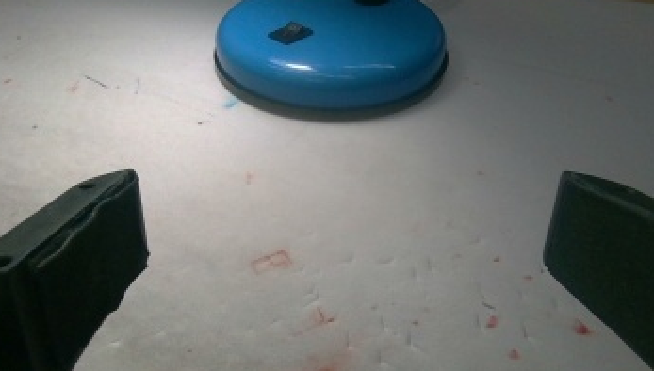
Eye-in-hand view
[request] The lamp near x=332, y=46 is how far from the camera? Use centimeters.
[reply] 21.6 cm
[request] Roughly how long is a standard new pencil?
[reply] About 19 centimetres
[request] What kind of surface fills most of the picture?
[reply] A pale, marked, flat tabletop
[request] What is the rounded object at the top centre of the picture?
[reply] A round blue base, probably a lamp's
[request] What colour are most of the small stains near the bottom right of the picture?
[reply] Most of the small stains there are red.
